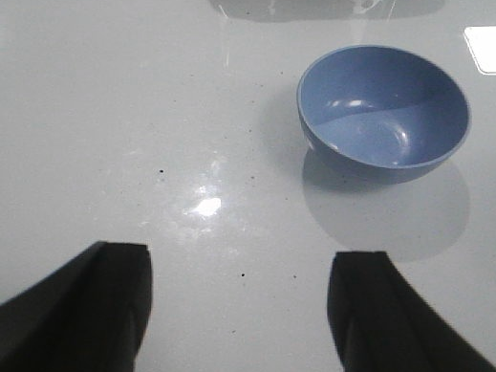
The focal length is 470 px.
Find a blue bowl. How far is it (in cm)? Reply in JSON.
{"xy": [385, 116], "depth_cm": 43.0}
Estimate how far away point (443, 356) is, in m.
0.078
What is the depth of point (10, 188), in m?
0.389
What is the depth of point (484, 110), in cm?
44.2
